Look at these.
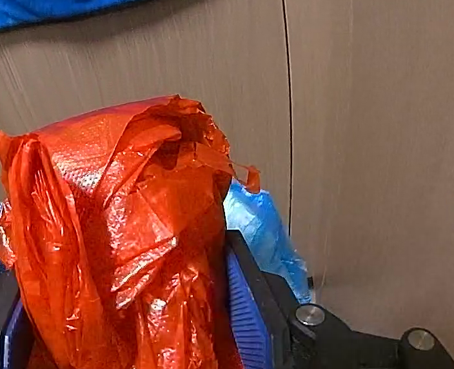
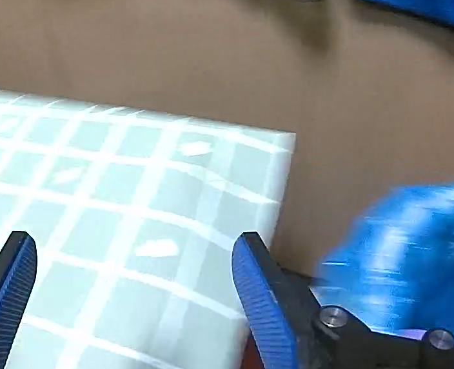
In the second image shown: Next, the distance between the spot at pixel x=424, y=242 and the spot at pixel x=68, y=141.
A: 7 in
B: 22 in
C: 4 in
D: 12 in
D: 12 in
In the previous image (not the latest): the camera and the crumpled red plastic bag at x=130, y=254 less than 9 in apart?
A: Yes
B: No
A: Yes
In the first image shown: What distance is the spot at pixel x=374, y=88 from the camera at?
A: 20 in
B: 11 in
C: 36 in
B: 11 in
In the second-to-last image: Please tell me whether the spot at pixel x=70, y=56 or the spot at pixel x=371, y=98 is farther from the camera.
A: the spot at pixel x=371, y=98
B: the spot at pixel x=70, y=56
B: the spot at pixel x=70, y=56
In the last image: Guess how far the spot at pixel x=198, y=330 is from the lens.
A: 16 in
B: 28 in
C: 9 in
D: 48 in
C: 9 in
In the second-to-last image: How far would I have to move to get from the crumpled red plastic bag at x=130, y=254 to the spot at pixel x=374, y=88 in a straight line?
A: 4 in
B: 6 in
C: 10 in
C: 10 in
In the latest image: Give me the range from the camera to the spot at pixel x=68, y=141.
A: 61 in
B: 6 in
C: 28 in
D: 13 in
D: 13 in
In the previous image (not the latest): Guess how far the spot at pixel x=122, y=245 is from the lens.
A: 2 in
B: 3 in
B: 3 in
